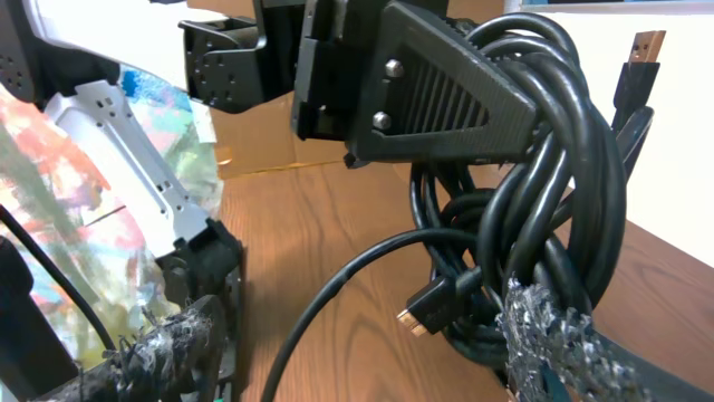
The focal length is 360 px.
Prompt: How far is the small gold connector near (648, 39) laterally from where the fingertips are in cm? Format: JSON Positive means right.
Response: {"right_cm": 12.2}

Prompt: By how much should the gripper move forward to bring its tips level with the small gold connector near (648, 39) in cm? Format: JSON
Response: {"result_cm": 9.2}

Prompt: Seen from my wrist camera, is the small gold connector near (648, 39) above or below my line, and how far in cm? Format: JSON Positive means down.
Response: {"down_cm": -6.9}

